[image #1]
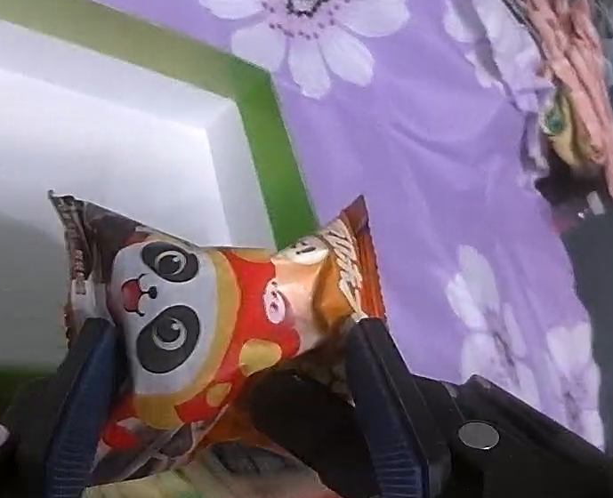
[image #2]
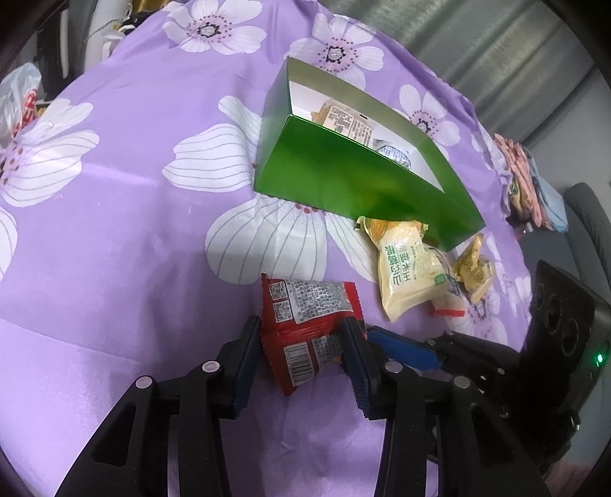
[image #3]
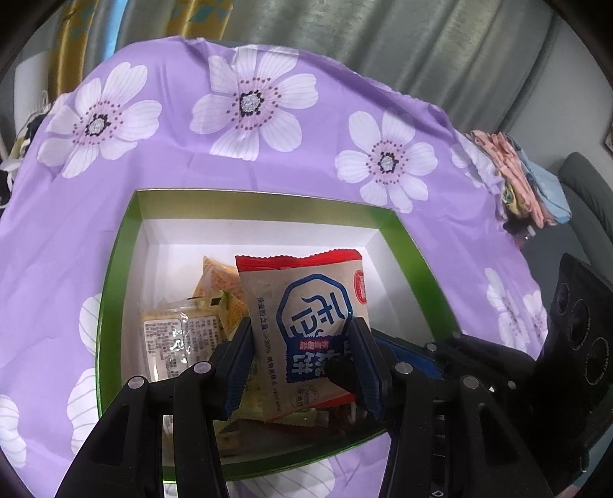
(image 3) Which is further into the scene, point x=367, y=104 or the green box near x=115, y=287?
point x=367, y=104

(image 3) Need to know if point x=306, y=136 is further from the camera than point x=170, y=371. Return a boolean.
true

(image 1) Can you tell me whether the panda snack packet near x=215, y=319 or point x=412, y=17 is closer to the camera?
the panda snack packet near x=215, y=319

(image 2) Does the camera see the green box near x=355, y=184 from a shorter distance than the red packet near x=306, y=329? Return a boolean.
false

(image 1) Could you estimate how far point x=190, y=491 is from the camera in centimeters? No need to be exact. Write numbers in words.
twenty centimetres

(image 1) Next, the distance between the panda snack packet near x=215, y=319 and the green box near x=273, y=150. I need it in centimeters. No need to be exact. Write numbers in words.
twenty-three centimetres

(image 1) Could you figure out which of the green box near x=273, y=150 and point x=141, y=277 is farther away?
the green box near x=273, y=150

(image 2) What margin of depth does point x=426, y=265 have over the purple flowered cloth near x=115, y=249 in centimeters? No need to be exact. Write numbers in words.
eight centimetres

